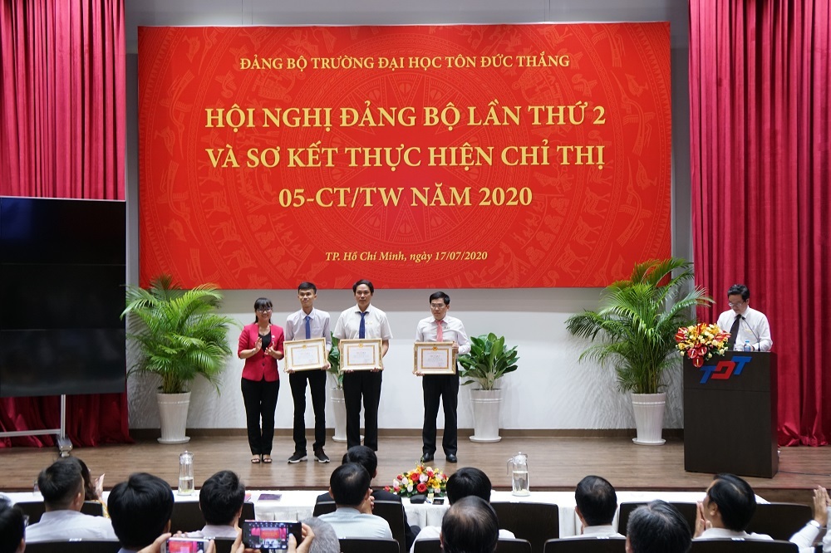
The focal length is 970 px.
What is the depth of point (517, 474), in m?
5.91
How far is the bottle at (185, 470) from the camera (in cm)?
634.2
